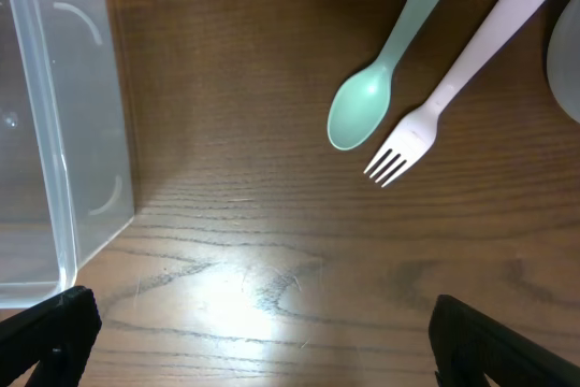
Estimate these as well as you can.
Q: Pick the one closer to the gripper's fingertips: the pale fork at <408, 143> or the container at <27, 198>?
A: pale fork
Q: Robot gripper question: is the mint spoon at <363, 96> more than 320 millimetres from the fingertips in a straight line?
A: no
Q: In the image, to move the white bowl at <576, 63> to the container at <27, 198>, is the direction down or up?
A: down
Q: Going by the photo, to move the white bowl at <576, 63> to where the container at <27, 198> is, would you go right or left?
A: left
